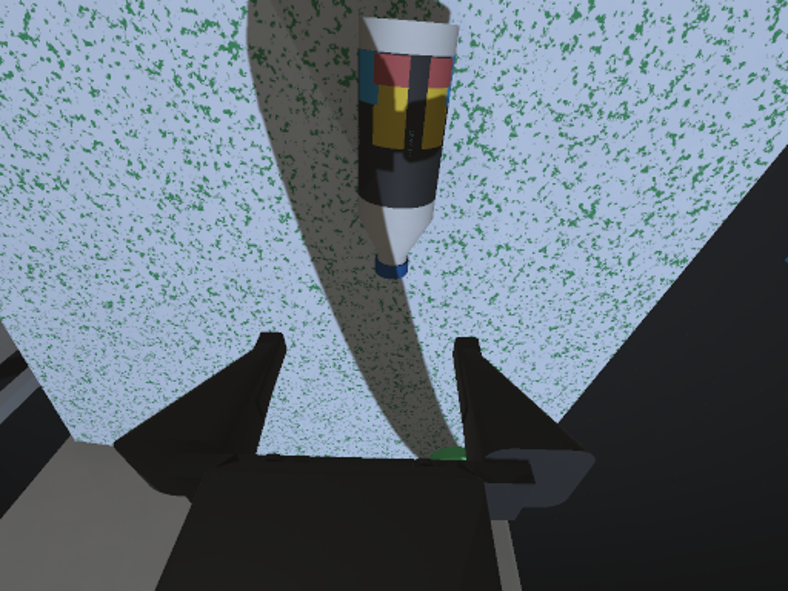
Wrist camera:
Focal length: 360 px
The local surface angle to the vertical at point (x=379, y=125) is 62 deg.
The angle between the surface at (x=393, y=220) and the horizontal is 2 deg.
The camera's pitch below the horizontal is 53 deg.
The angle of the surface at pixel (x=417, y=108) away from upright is 72 deg.
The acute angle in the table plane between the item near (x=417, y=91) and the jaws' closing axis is 87 deg.
